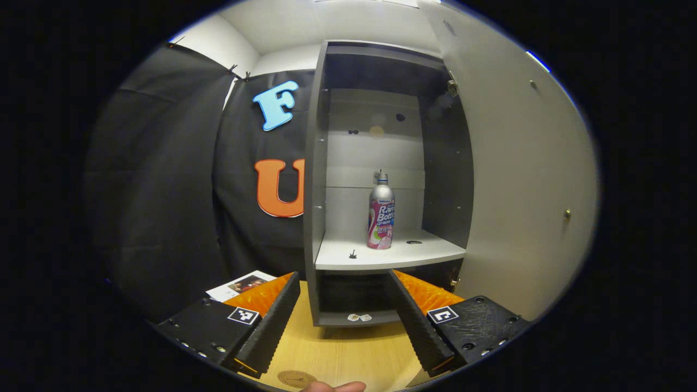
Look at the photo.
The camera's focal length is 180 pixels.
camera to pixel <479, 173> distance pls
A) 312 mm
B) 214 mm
A
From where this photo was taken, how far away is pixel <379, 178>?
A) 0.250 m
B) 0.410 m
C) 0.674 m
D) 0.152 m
B
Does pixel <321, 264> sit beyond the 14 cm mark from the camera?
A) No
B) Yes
B
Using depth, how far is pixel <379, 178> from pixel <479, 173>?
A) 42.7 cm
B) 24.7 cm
B
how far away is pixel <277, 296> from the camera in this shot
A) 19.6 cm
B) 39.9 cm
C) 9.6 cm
C
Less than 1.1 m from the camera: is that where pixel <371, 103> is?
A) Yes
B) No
A
